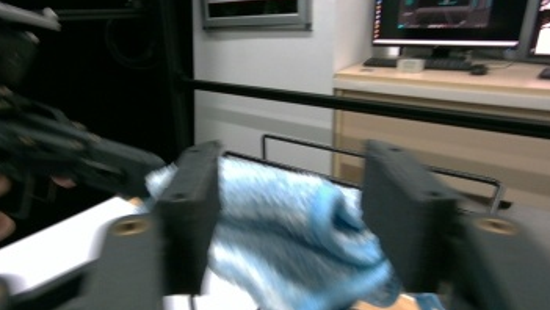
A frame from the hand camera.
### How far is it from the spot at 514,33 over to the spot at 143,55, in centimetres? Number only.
161.4

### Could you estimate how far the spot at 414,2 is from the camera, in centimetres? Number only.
156.0

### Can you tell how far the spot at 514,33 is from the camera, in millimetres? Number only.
1383

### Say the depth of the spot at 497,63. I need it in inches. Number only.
58.3

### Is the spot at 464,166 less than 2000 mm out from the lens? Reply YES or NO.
YES

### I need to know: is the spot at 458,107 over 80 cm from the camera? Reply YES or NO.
YES

